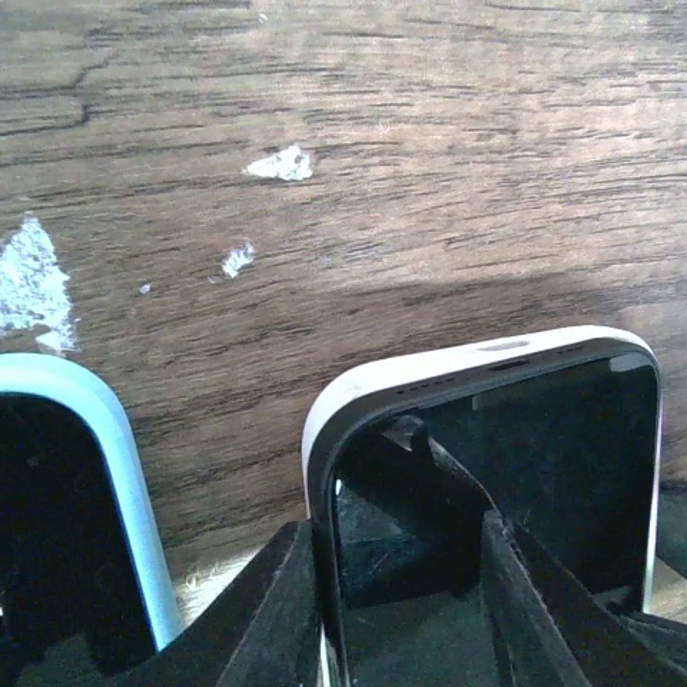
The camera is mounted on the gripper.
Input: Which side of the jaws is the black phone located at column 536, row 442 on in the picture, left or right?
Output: right
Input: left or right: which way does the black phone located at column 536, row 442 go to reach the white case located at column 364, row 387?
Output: left
